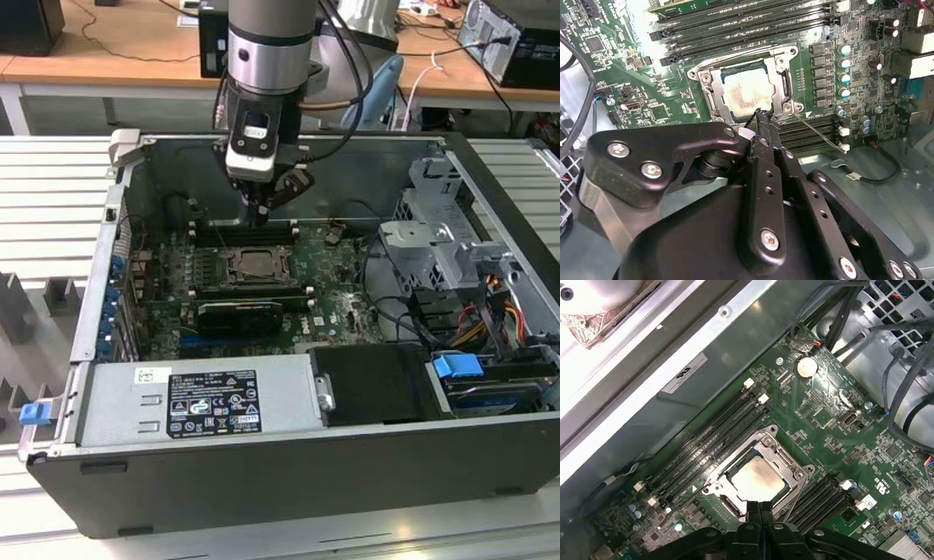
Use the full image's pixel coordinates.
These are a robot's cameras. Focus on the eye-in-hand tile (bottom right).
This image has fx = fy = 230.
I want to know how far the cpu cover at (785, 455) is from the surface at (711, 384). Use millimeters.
I get 102 mm.

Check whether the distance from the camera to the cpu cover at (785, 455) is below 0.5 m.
Yes.

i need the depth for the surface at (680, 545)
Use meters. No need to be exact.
Approximately 0.09 m.

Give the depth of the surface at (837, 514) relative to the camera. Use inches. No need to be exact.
Around 9 in.

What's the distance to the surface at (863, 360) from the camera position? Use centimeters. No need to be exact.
25 cm or so.

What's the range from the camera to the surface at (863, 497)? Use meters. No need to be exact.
0.24 m from the camera.

